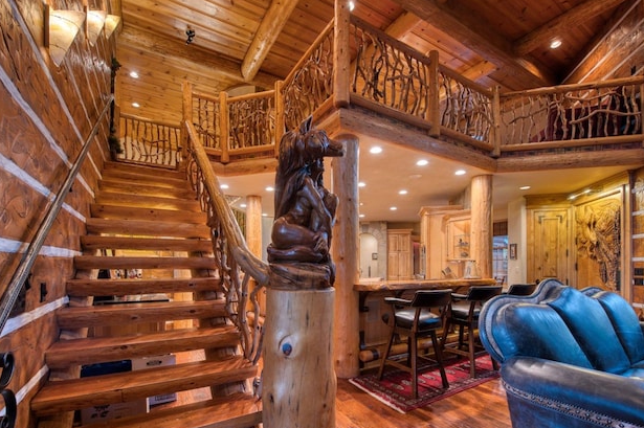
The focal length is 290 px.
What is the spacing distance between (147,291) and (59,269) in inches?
21.1

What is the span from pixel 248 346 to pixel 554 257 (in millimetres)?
6247

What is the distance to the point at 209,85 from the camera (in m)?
6.52

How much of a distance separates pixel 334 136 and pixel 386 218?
6.76 metres

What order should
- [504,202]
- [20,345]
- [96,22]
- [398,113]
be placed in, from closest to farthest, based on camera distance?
[20,345] < [96,22] < [398,113] < [504,202]

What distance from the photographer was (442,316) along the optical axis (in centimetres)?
332

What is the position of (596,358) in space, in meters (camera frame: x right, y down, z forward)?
(1.64, 0.86, 1.75)

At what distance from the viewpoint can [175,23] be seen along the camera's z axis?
5.10m

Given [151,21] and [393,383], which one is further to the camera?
[151,21]

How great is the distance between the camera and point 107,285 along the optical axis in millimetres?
2036

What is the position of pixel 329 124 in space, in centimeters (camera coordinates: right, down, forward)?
(8, -98, 317)

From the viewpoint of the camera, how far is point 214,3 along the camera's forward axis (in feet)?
15.0

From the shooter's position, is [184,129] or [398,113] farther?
[184,129]

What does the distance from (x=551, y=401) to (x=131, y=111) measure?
918 centimetres

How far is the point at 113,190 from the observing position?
3234 millimetres

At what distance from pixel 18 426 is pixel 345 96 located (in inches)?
122

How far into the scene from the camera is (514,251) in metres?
6.06

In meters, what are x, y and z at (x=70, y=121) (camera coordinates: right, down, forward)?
(-1.69, -0.62, 1.97)

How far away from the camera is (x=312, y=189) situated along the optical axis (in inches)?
49.6

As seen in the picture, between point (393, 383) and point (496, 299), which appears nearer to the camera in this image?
point (496, 299)

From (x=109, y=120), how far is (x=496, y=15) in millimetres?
6085

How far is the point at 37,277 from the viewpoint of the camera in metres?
1.47

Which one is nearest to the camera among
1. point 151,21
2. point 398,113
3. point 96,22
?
point 96,22
